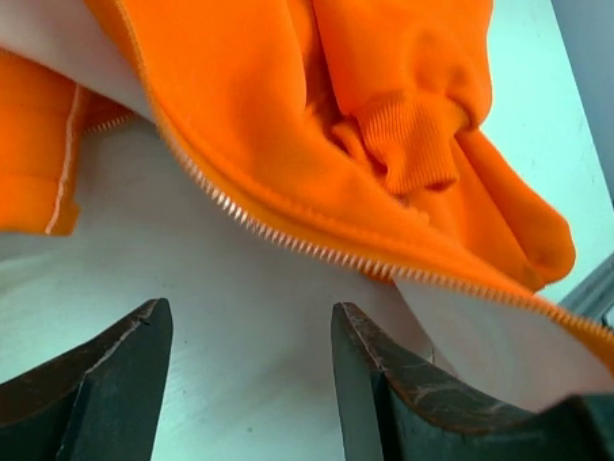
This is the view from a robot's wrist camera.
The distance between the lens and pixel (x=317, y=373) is 30.5 centimeters.
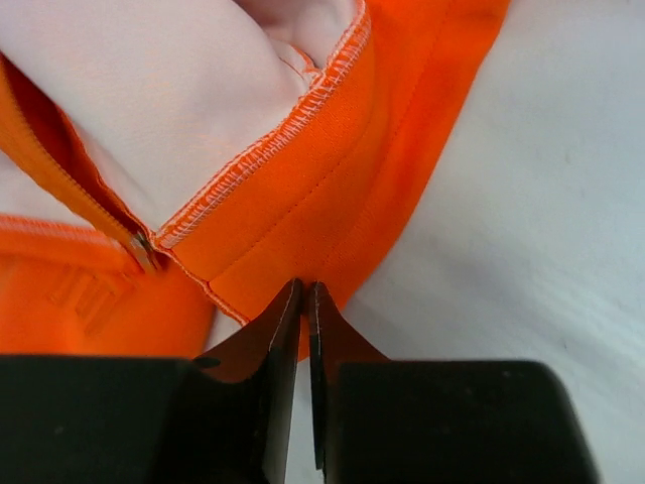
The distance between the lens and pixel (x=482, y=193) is 14.9 centimeters.
